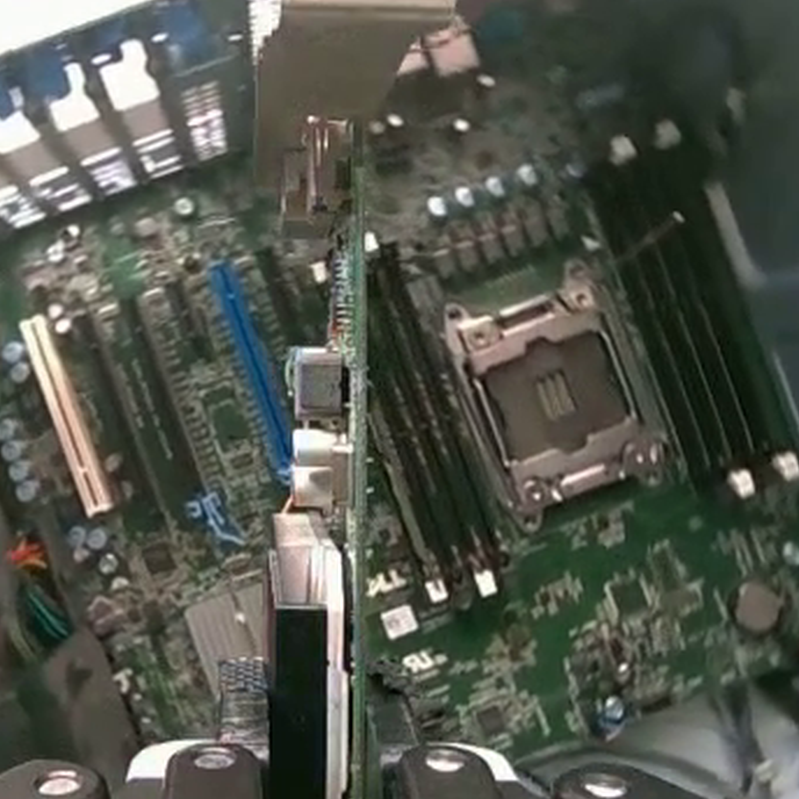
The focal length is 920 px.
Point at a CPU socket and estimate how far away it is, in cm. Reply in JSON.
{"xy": [553, 407], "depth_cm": 38.9}
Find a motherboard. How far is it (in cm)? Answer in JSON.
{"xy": [600, 537], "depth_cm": 39.0}
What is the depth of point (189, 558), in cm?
39.1
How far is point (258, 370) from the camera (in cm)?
38.5
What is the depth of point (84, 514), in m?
0.389
